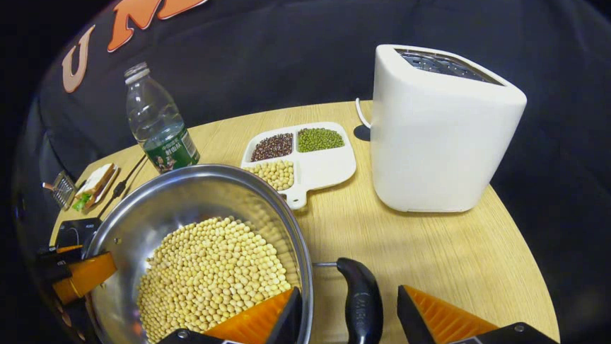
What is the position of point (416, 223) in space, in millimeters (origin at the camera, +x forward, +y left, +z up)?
(197, -108, -56)

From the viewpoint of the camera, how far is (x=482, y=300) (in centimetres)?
11.6

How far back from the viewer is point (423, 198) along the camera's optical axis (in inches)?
7.14

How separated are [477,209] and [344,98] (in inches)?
16.12

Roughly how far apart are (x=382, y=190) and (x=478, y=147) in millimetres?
100

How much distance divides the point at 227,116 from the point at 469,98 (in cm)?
54.2

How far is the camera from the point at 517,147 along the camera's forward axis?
43.1 centimetres

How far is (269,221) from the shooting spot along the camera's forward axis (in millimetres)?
180

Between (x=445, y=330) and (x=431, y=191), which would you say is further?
(x=431, y=191)

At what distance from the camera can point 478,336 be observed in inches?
1.75

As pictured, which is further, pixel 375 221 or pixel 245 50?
pixel 245 50

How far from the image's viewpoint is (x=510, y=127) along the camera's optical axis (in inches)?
4.50

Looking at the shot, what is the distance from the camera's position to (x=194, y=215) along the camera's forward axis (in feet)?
0.735

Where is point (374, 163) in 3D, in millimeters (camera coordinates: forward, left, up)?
(230, -72, 11)

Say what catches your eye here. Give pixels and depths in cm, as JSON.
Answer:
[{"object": "white boxy toaster", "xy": [440, 132], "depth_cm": 13.8}]

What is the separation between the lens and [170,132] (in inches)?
8.09

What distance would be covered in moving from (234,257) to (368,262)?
0.398ft

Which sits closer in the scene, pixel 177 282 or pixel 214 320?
pixel 214 320
